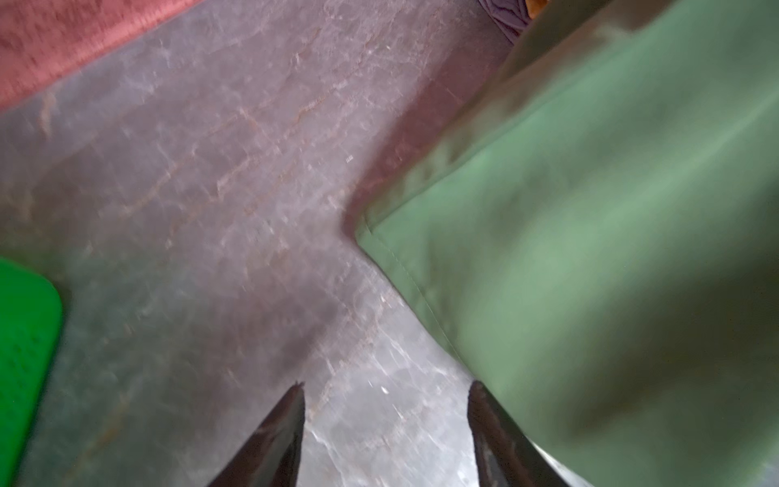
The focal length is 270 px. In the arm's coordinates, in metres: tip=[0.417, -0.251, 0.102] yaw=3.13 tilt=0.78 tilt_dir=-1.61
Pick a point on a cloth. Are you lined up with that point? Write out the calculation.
Cloth: pixel (572, 240)
Going straight down, the gripper lands at: (382, 367)
Error right in the image ≈ 0.085 m
Error up in the image ≈ 0.057 m
Image right, in the arm's axes = (cos(yaw), sin(yaw)) = (cos(3.13), sin(3.13)) = (-1.000, 0.012)
Image up, in the arm's axes = (-sin(yaw), cos(yaw)) = (-0.012, -1.000)
Move = error right * image right + error up * image up = 0.085 * (-1.000, 0.012) + 0.057 * (-0.012, -1.000) = (-0.086, -0.056) m
Target = tip + move = (0.417, -0.251) + (-0.086, -0.056) = (0.331, -0.307) m
Distance to move = sqrt((-0.086)^2 + (-0.056)^2) = 0.103 m
Lined up (within 0.02 m)? 0.103 >= 0.02, so no
